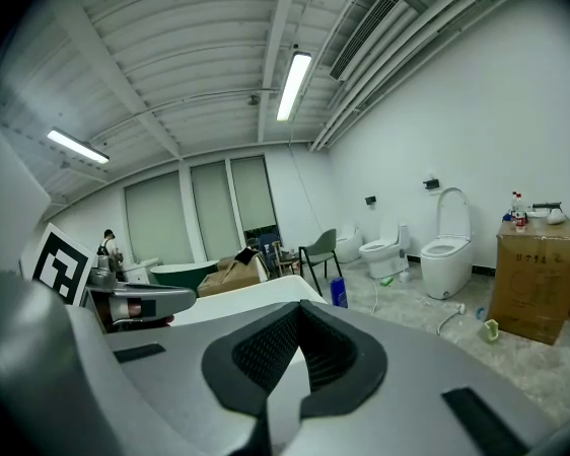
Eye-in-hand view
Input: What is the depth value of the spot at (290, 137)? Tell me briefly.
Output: The range from the camera to the spot at (290, 137) is 2.99 metres.
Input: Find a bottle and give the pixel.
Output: (338, 293)
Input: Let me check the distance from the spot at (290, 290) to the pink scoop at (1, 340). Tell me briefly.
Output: The camera can't see the pink scoop from here.
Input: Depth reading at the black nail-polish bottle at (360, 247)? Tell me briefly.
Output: I can't find the black nail-polish bottle in this picture.
